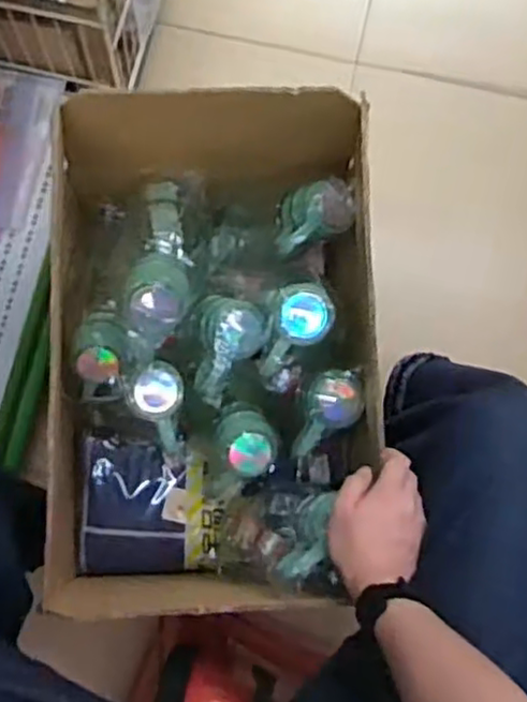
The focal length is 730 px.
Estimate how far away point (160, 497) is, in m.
0.88
